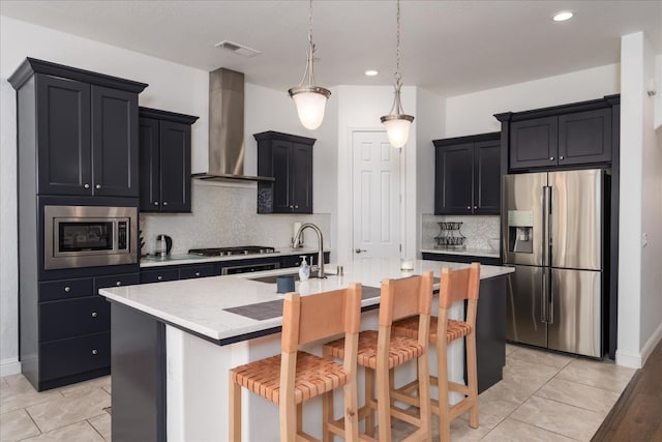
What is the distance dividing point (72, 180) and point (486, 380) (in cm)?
352

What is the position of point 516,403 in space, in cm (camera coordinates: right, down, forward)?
(132, 129, 319)

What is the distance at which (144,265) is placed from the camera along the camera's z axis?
3.90 metres

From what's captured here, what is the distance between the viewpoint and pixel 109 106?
12.0 ft

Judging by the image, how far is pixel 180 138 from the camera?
4.46m

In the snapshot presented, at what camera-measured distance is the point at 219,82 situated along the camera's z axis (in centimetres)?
484

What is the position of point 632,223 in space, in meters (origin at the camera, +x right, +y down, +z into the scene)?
(2.64, 0.02, 3.95)

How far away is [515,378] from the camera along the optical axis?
368 centimetres

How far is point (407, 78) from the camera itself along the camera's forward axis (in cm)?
521

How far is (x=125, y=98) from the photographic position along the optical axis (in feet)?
12.3

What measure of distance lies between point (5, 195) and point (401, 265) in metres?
3.25

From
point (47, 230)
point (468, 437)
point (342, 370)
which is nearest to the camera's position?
point (342, 370)

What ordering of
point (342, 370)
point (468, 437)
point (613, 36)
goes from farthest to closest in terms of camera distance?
point (613, 36) > point (468, 437) > point (342, 370)

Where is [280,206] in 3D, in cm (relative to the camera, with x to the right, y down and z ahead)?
(-60, -17, 534)

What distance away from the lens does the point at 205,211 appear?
4977 millimetres

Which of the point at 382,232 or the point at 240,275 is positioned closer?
the point at 240,275

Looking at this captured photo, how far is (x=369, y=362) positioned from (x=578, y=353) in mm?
2982

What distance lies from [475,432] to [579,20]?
3.28 meters

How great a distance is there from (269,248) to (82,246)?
2057 millimetres

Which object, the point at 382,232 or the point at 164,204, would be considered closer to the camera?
the point at 164,204

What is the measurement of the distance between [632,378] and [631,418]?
0.86 m

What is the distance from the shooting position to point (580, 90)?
4938 millimetres

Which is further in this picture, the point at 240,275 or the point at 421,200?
the point at 421,200
